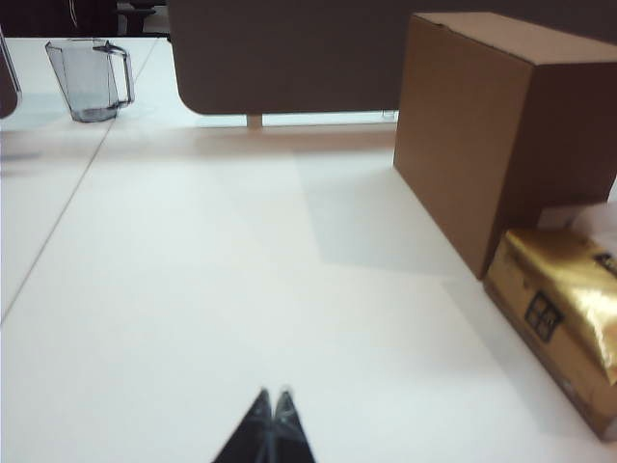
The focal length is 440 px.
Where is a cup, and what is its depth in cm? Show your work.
Location: (91, 77)
Opposite edges: (59, 87), (130, 63)
Size in pixels = √((130 - 59)² + (87 - 63)²) = 75 px
Actual size ≈ 10.4 cm
Distance = focal length · actual size / size in pixels = 440 · 10.4 / 75 = 61.0 cm
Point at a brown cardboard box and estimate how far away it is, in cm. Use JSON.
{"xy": [501, 126], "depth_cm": 30.9}
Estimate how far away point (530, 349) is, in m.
0.30
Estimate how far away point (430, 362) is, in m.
0.29
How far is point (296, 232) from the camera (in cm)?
41.4
